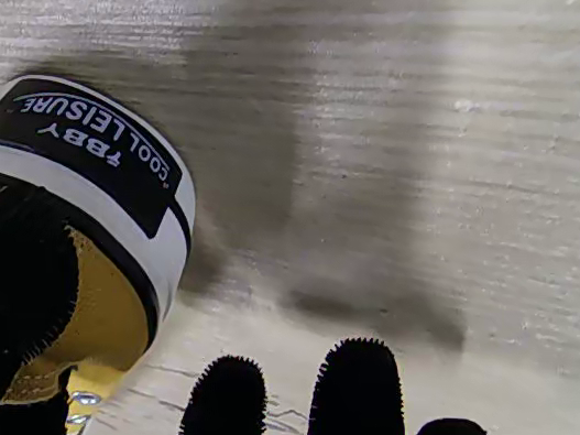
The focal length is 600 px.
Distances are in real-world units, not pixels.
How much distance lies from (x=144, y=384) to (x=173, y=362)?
1.53 inches

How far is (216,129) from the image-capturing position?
126 millimetres

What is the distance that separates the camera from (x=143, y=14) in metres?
0.11

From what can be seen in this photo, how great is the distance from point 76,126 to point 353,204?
0.192 ft

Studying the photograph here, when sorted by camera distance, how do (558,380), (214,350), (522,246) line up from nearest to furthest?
(522,246) < (558,380) < (214,350)

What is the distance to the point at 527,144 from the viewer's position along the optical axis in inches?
4.32

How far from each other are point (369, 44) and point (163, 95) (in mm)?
42

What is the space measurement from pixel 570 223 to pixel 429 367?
0.06 metres

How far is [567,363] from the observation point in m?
0.15

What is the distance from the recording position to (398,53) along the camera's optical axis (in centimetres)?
10.4

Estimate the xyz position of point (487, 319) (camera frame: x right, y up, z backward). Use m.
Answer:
(0.042, -0.023, -0.147)

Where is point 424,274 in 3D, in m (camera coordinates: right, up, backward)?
(0.027, -0.013, -0.141)

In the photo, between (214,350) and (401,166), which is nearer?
(401,166)

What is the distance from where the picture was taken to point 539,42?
9.7 centimetres

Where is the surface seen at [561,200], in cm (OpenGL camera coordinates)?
(4.4, 0.2, -11.7)

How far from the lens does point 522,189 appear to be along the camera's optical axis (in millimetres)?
117

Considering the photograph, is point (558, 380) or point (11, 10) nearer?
point (11, 10)

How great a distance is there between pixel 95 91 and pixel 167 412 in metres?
0.18

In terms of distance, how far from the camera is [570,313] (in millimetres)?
137

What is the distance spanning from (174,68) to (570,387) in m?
0.12

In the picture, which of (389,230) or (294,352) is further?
(294,352)

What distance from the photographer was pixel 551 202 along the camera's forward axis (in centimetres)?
11.7

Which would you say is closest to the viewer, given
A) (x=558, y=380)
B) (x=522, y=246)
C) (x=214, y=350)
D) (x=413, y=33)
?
(x=413, y=33)
